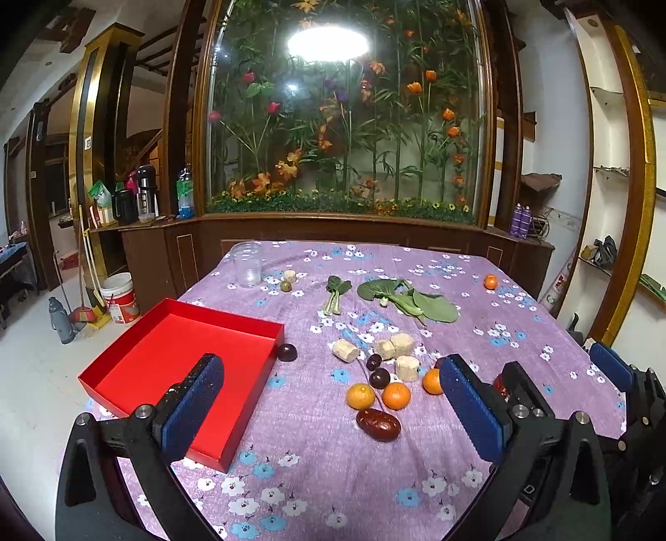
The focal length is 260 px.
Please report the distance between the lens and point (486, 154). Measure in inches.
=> About 49.4 in
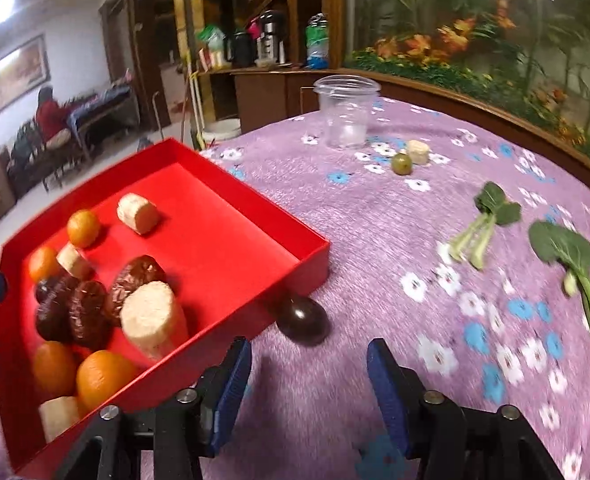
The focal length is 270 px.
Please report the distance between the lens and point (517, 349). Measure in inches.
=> About 4.6 in
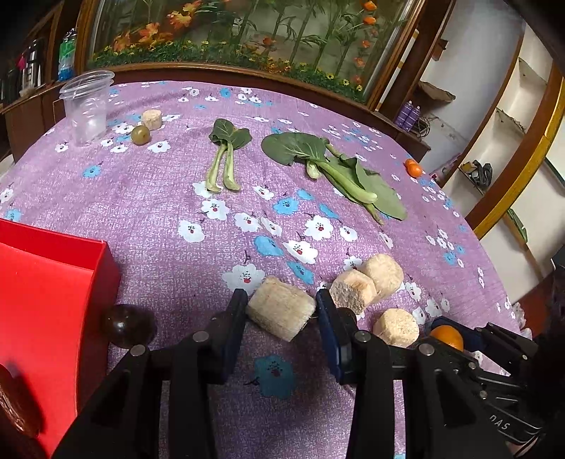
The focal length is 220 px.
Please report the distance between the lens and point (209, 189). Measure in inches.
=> About 6.9 in
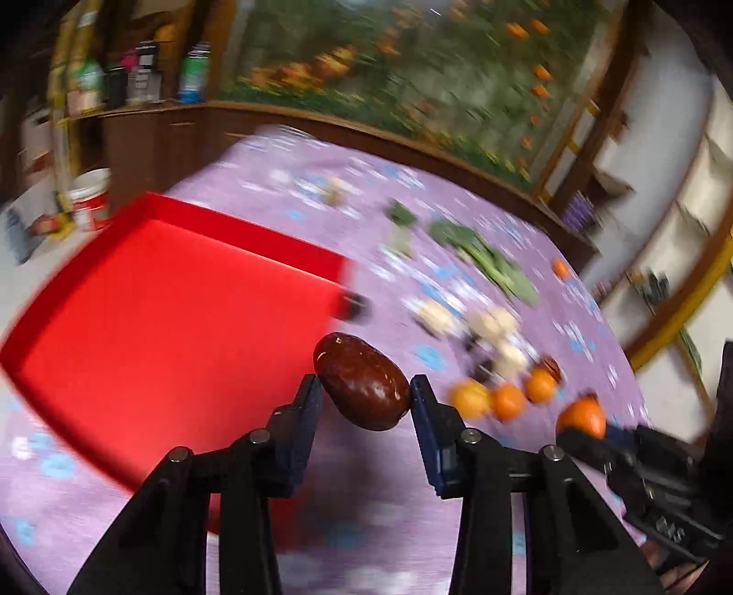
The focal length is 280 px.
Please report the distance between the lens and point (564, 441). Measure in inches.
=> About 4.7 in
